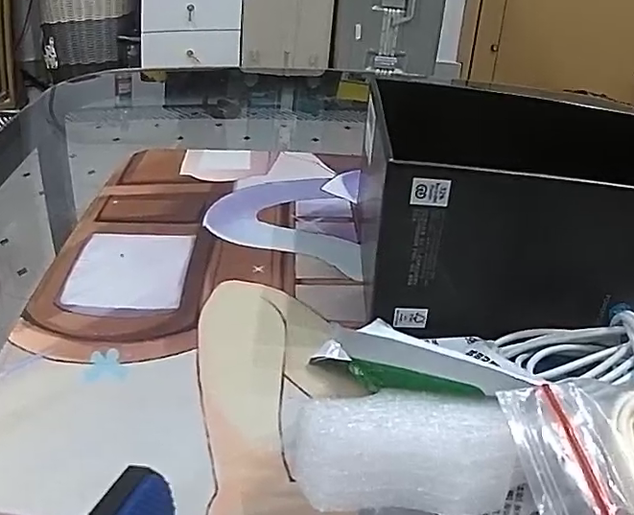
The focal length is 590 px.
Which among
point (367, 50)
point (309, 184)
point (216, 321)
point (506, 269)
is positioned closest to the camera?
point (506, 269)

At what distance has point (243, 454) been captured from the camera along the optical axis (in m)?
0.17

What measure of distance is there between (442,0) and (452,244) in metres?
1.80

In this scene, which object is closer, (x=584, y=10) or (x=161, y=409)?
(x=161, y=409)

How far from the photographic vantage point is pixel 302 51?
74.07 inches

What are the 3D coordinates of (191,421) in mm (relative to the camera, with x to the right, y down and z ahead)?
(-42, 52, 186)

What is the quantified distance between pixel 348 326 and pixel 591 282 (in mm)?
97

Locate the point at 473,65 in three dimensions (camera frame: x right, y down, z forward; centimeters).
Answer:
(64.4, -83.2, 237.4)

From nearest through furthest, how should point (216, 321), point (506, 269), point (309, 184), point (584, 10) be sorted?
1. point (506, 269)
2. point (216, 321)
3. point (309, 184)
4. point (584, 10)

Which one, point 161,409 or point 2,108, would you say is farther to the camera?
point 2,108

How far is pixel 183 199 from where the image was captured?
12.78 inches

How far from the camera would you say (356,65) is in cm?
188.7

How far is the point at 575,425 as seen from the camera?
0.419 feet

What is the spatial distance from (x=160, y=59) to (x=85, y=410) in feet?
6.24

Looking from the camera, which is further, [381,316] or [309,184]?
[309,184]

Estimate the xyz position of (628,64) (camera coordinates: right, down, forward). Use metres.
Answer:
(1.387, -0.919, 2.332)

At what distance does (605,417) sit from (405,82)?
20.4 centimetres

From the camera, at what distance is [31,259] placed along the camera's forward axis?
0.930 ft

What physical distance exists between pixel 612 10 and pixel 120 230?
258.4cm

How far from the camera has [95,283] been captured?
0.25 meters

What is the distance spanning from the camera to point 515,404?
13.4 cm

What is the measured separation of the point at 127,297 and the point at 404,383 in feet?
0.46

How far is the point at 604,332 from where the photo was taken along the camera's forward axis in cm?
20.5
